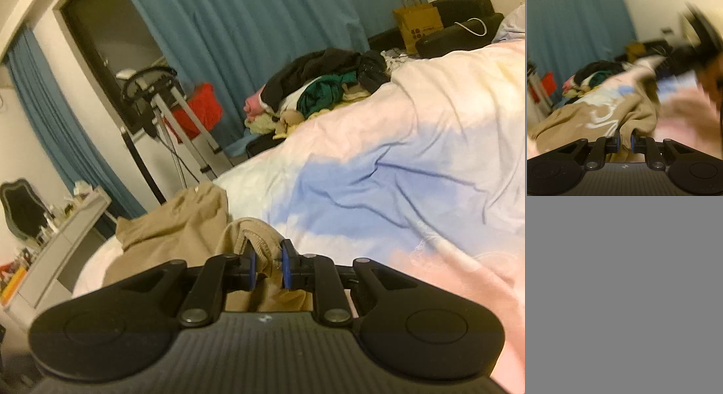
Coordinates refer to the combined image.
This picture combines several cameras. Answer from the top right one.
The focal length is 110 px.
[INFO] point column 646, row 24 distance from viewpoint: 64.6 inches.
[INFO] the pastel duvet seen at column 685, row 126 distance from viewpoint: 8.4 inches.
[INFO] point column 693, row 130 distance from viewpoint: 7.8 inches.
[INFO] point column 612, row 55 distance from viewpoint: 66.4 inches.
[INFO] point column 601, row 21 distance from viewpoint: 56.7 inches.
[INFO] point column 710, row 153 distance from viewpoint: 5.5 inches.
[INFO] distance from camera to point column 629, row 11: 66.7 inches.
